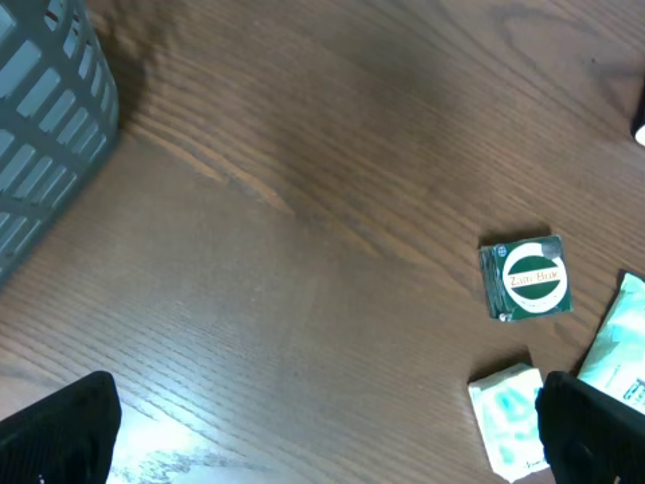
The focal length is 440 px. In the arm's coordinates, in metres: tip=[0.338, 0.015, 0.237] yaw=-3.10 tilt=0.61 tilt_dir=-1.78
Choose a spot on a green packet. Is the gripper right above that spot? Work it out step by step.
Green packet: pixel (526, 276)
Going straight down, the gripper lands at: (265, 329)
Error right in the picture ≈ 0.202 m
Error up in the picture ≈ 0.044 m
Picture right, in the arm's axes = (cos(yaw), sin(yaw)) = (cos(-3.10), sin(-3.10)) = (-0.999, -0.042)
Picture up, in the arm's axes = (-sin(yaw), cos(yaw)) = (0.042, -0.999)
Move = error right × picture right + error up × picture up = 0.202 × (-0.999, -0.042) + 0.044 × (0.042, -0.999) = (-0.200, -0.052) m
Goal = tip + move = (0.338, 0.015) + (-0.200, -0.052) = (0.138, -0.037) m
Length of the move = √((-0.200)² + (-0.052)²) = 0.207 m
Lined up (within 0.02 m)? 0.207 ≥ 0.02, so no
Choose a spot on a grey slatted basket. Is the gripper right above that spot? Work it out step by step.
Grey slatted basket: pixel (6, 92)
Going straight down, the gripper lands at: (265, 329)
Error right in the picture ≈ -0.119 m
Error up in the picture ≈ 0.106 m
Picture right, in the arm's axes = (cos(yaw), sin(yaw)) = (cos(-3.10), sin(-3.10)) = (-0.999, -0.042)
Picture up, in the arm's axes = (-sin(yaw), cos(yaw)) = (0.042, -0.999)
Move = error right × picture right + error up × picture up = -0.119 × (-0.999, -0.042) + 0.106 × (0.042, -0.999) = (0.123, -0.101) m
Goal = tip + move = (0.338, 0.015) + (0.123, -0.101) = (0.461, -0.086) m
Length of the move = √(0.123² + (-0.101)²) = 0.159 m
Lined up (within 0.02 m)? 0.159 ≥ 0.02, so no
